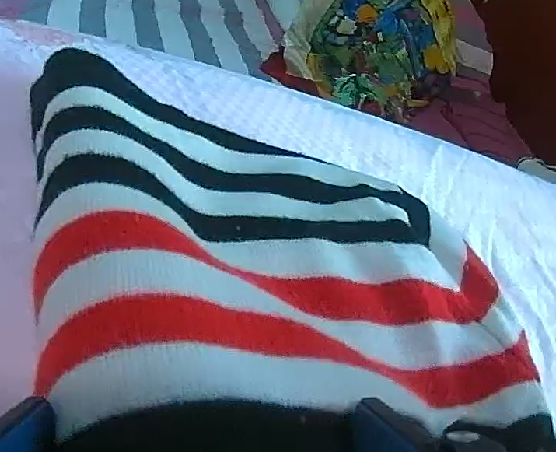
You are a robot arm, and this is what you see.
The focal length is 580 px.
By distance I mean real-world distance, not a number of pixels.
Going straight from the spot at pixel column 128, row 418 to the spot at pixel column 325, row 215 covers 0.141 metres.
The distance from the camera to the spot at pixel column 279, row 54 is 1.123 metres.
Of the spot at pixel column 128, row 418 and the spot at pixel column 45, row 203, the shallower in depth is the spot at pixel column 128, row 418.
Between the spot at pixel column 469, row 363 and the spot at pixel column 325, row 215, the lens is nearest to the spot at pixel column 469, row 363.
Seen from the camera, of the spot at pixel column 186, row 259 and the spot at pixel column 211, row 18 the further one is the spot at pixel column 211, row 18.
